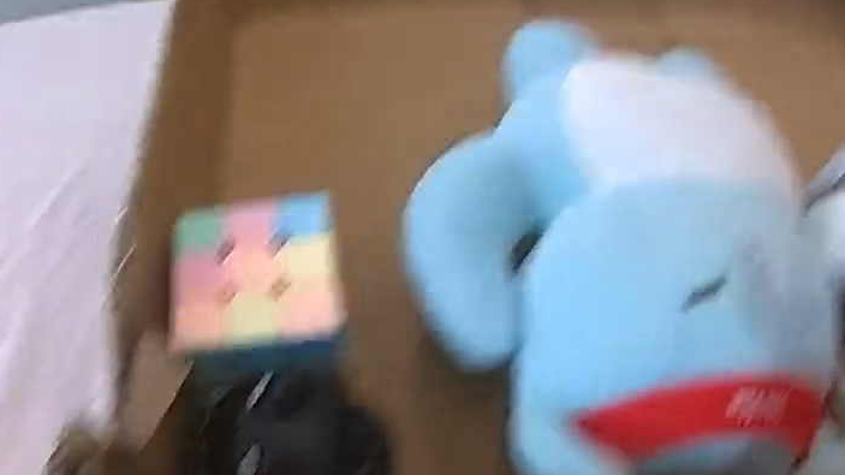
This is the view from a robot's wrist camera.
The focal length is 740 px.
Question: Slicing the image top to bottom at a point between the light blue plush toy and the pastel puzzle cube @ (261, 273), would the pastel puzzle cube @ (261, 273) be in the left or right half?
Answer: Left.

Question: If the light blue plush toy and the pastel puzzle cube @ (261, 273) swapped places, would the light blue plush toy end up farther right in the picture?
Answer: No.

